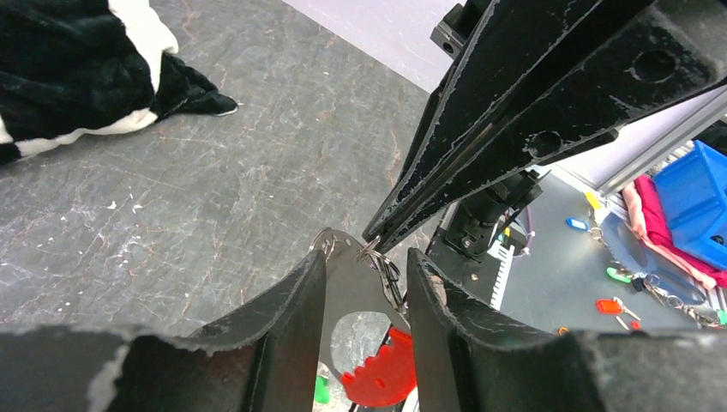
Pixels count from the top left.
Q1. distance camera the surface at 693,218
Report lengths in cm.
A1. 72.0

Q2. How far off is the surface at 465,257 from whoever took this picture? Report lengths in cm.
A2. 56.5

Q3. From the surface at 368,143, how far is the surface at 372,335? Report lengths in cm.
A3. 33.2

Q4. I need the actual distance from the surface at 412,226 to the surface at 693,218, not the on-screen one. Report lengths in cm.
A4. 84.8

Q5. Guess how far the surface at 271,258 is from the lens. Report lengths in cm.
A5. 45.5

